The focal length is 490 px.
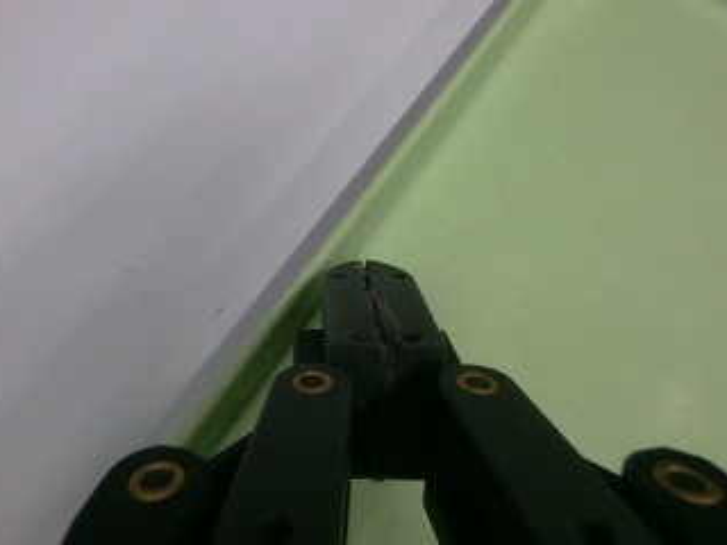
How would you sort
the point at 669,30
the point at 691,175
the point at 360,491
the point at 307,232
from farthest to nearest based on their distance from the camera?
1. the point at 669,30
2. the point at 691,175
3. the point at 307,232
4. the point at 360,491

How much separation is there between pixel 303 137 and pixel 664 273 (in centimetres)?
10.3

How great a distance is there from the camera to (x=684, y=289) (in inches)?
5.33

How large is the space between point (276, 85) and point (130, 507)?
0.396ft

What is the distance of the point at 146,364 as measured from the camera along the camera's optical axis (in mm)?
107

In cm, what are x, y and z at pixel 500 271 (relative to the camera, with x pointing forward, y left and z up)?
(12.8, -3.4, 0.0)

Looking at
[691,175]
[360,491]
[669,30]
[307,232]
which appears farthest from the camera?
[669,30]

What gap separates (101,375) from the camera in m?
0.105

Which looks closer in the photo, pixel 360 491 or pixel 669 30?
pixel 360 491

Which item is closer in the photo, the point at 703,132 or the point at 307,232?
the point at 307,232

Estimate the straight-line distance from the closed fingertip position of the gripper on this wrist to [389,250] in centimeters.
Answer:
1.8

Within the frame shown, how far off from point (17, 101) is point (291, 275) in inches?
3.52

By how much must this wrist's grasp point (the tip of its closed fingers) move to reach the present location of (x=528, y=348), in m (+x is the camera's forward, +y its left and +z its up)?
(0.008, -0.040, -0.011)

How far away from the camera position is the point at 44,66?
12.9 cm

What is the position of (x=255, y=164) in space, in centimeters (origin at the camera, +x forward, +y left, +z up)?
(13.0, 2.9, 2.9)

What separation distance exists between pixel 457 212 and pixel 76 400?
10.2 centimetres

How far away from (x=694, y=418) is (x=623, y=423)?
0.70 inches

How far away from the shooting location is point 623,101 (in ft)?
0.512

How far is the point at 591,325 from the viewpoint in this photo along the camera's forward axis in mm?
127

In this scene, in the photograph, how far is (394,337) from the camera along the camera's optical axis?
79 millimetres

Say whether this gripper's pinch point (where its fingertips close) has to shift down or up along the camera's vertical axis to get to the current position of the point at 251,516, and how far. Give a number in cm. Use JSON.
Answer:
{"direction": "down", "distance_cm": 1.7}

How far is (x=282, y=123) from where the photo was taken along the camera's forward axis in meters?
0.137

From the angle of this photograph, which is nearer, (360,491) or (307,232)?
(360,491)

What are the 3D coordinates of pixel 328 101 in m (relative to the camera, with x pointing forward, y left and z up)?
(0.142, 0.011, 0.050)

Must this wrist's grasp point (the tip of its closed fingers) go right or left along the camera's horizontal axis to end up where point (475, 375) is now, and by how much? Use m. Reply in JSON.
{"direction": "right", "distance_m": 0.017}

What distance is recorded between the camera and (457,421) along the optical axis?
2.60 inches

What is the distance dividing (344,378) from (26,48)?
13.4cm
